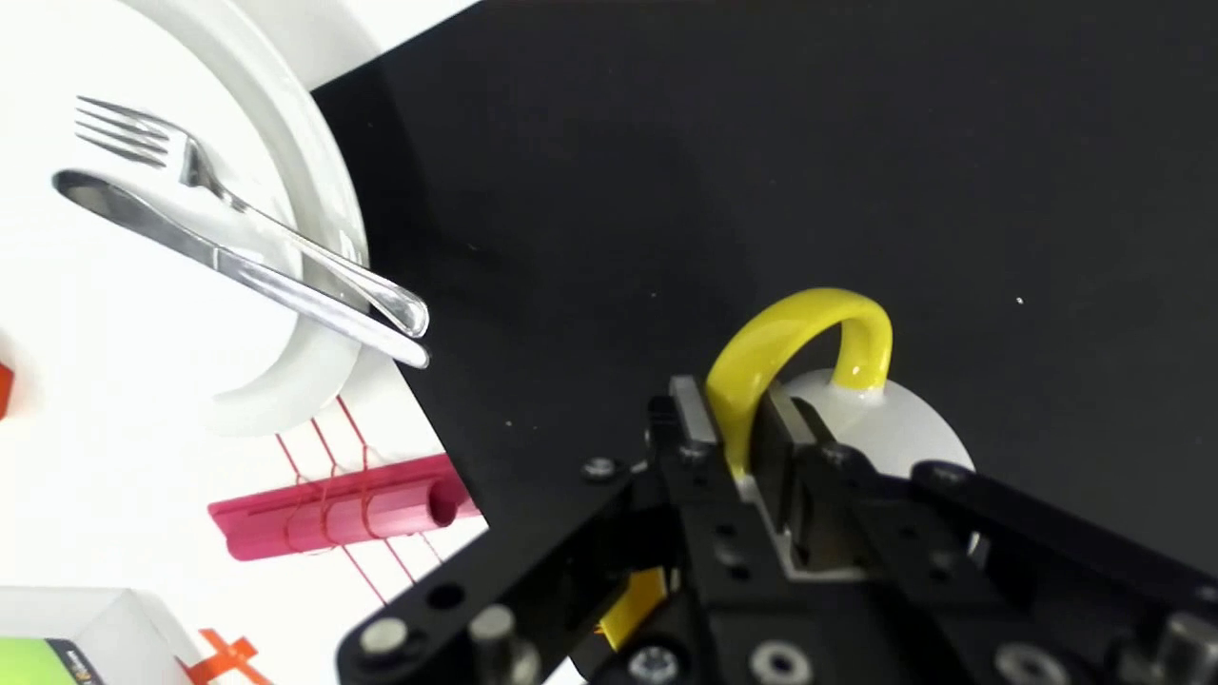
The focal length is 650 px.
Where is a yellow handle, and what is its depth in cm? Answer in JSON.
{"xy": [818, 307], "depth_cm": 16.3}
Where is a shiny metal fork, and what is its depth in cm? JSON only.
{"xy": [133, 134], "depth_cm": 28.6}
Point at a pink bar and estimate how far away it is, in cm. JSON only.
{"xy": [403, 498], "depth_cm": 34.4}
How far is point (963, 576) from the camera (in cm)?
8.5
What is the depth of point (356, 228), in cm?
27.5
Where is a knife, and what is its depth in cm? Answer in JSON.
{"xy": [90, 191], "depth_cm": 30.7}
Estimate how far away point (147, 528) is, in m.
0.44
